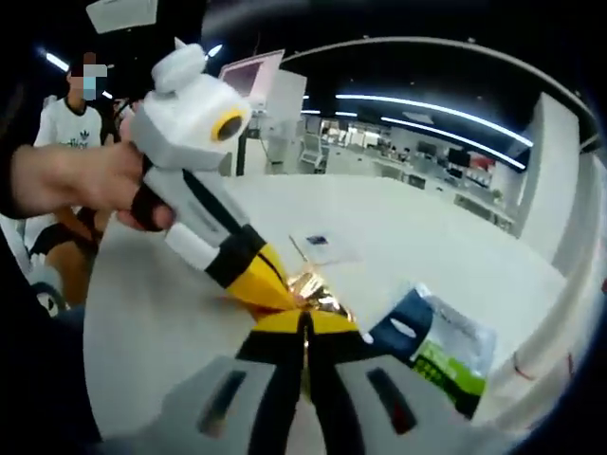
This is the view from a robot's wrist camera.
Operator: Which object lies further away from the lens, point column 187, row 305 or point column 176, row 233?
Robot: point column 187, row 305
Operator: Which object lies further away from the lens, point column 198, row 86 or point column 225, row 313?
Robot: point column 225, row 313
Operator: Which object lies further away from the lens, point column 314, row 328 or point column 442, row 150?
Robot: point column 442, row 150
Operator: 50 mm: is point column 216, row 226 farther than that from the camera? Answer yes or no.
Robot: yes
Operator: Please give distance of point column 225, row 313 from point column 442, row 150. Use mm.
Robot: 5598
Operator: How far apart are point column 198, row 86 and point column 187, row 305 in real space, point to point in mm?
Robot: 156
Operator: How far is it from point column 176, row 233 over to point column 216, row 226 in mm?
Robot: 28
